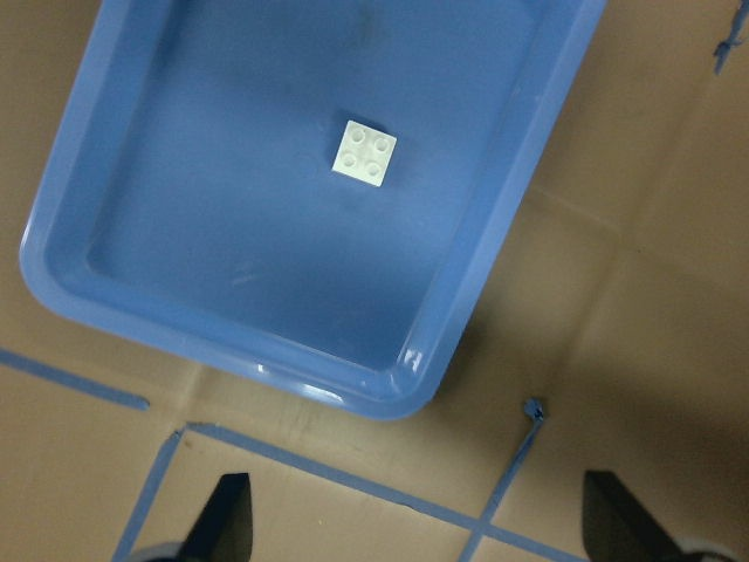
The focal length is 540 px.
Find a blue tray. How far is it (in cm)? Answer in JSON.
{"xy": [196, 231], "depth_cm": 37.4}
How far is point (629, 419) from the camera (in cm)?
45.8
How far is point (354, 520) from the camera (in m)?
0.436
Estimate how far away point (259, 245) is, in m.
0.382
